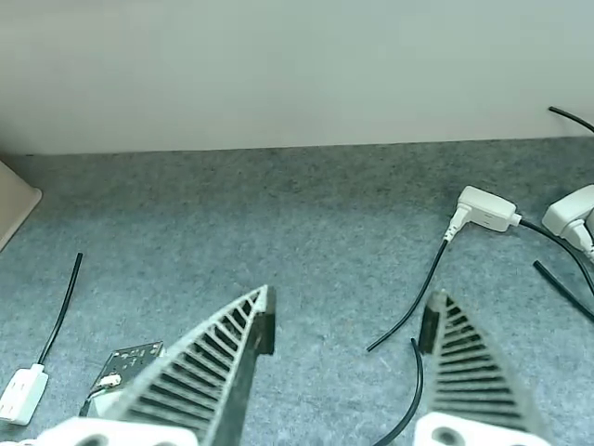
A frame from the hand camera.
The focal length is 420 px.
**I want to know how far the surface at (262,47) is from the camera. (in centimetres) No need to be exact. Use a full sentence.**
Along the camera's viewing axis, the surface at (262,47) is 43 centimetres out.

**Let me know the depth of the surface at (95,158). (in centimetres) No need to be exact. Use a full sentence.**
The surface at (95,158) appears at a camera distance of 62 centimetres.

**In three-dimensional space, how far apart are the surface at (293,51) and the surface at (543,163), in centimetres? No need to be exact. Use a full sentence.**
The real-world distance between the surface at (293,51) and the surface at (543,163) is approximately 28 centimetres.

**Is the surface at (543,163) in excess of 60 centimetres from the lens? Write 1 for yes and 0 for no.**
0

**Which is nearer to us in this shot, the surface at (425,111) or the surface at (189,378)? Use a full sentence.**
The nearer to the camera, of the surface at (425,111) and the surface at (189,378), is the surface at (189,378).

